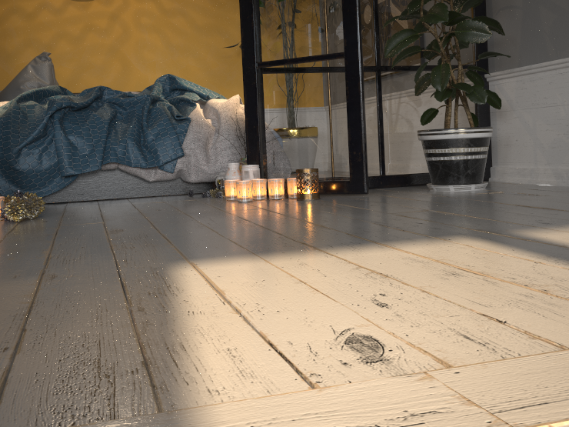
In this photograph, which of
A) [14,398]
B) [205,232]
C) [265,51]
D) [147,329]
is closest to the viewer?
[14,398]

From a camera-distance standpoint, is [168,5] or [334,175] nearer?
[334,175]

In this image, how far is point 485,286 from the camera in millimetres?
1157

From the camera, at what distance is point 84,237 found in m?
2.10

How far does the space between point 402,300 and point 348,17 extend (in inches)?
88.5

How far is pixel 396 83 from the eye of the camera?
3.61 meters

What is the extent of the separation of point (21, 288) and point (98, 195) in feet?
8.02

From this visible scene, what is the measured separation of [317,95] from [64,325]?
92.5 inches

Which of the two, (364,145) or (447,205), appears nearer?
(447,205)

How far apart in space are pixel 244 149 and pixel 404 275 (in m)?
2.45

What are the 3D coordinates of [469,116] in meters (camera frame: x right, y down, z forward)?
(0.89, -0.47, 3.25)

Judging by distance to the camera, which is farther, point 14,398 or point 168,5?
point 168,5

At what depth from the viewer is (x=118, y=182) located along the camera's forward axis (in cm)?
373

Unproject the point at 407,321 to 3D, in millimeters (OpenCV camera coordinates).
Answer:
(171, 149, 956)

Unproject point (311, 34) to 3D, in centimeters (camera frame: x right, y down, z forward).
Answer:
(13, -85, 319)

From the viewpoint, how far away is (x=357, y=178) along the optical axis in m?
3.14

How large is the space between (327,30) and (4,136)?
1724 mm

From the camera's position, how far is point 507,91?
3602mm

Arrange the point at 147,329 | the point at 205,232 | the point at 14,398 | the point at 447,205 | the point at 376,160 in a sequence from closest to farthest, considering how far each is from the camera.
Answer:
the point at 14,398 → the point at 147,329 → the point at 205,232 → the point at 447,205 → the point at 376,160

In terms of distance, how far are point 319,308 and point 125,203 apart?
2521mm

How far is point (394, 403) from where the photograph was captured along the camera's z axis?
26.2 inches

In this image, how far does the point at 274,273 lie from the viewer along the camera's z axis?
1357mm

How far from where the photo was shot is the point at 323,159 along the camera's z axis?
323 centimetres
